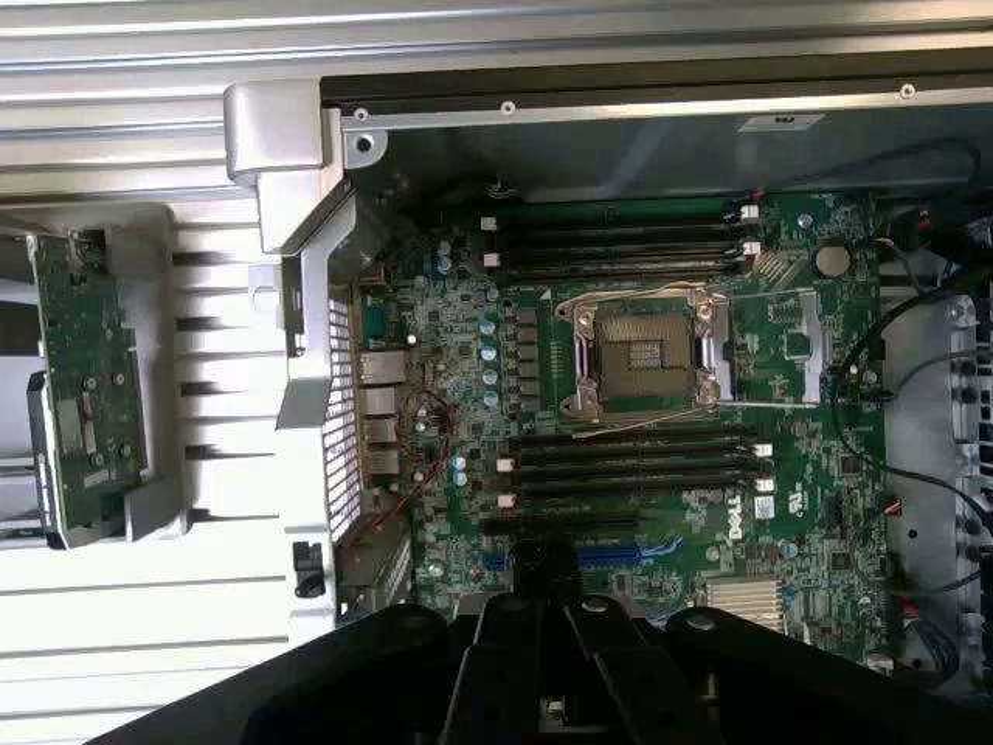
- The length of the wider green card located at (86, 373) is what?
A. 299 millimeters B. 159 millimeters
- B
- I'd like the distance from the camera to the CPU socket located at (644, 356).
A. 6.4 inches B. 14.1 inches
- B
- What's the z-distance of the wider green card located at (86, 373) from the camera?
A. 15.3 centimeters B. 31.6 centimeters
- B
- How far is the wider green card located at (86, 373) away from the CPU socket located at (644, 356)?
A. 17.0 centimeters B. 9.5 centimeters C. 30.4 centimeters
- C
